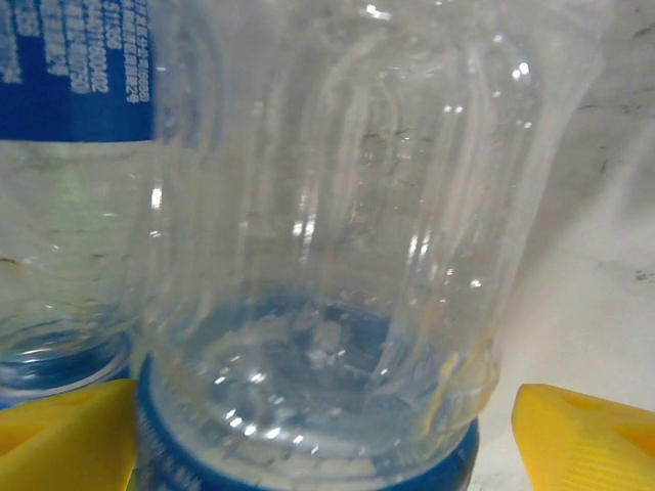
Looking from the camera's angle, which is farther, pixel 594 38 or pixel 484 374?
pixel 484 374

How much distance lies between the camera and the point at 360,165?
0.323 feet

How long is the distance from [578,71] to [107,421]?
12.3cm

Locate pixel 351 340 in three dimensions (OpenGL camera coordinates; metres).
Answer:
(0.007, -0.025, -0.110)

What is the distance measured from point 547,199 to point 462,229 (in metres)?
0.02

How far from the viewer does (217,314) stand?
0.11 meters

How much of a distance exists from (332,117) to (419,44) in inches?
0.98

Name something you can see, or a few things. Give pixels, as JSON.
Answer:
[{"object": "clear blue-labelled bottle", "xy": [328, 257]}]

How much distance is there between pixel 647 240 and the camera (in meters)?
0.10

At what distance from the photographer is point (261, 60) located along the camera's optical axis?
0.09 metres

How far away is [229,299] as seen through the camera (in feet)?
0.37

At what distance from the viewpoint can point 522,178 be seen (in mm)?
94

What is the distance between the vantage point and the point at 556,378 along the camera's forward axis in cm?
10.8

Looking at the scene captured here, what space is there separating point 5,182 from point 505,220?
0.12 m

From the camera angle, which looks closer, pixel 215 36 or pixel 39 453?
pixel 39 453

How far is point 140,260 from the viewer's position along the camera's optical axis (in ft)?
0.37

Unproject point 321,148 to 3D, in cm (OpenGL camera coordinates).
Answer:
(-0.1, 2.4, -9.9)

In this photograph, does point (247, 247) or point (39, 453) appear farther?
point (247, 247)
